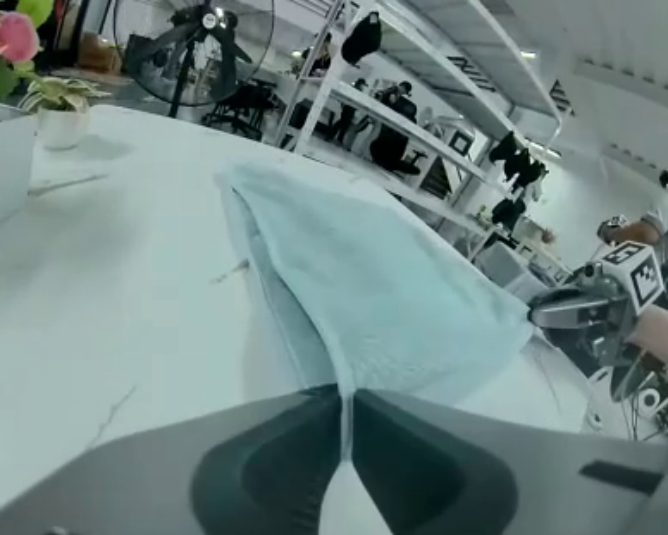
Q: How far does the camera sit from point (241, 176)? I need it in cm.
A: 33.0 cm.
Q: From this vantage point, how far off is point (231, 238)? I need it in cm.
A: 20.9 cm.
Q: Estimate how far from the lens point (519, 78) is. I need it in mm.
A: 1437 mm.
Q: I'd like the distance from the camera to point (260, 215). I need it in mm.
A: 249 mm.
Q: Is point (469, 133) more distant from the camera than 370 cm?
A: No.
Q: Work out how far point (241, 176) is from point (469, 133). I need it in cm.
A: 195.7 cm.
